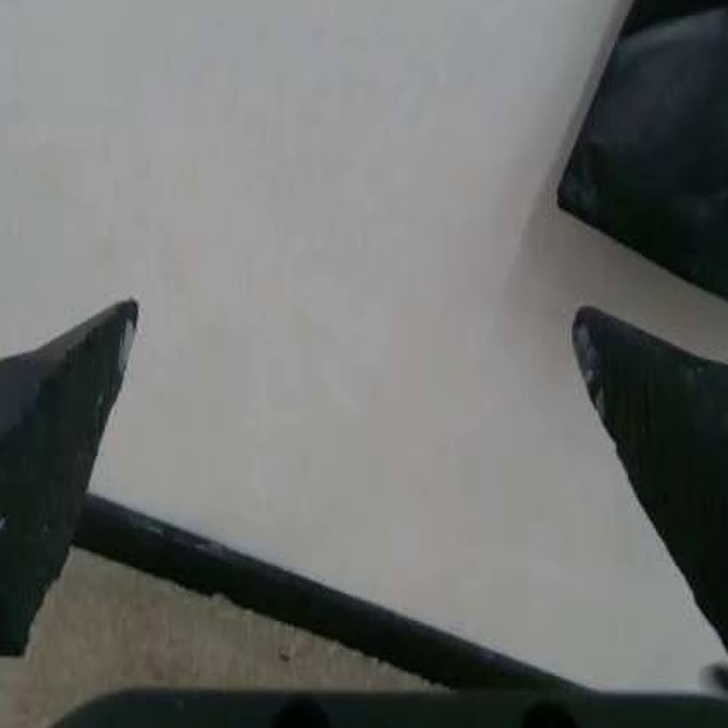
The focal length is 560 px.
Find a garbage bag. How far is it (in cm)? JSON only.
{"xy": [715, 162], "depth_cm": 31.4}
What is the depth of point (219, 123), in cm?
39.5
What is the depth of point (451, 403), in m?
0.470
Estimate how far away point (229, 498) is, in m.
0.527
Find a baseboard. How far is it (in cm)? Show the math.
Location: (114, 532)
Endpoints: (316, 632), (332, 591)
Size in the image = √((332 − 316)² + (632 − 591)²) = 44 px
Physical size ≈ 4.3 cm
Distance = focal length × physical size ÷ size in the image = 560 × 4.3 ÷ 44 = 54.7 cm
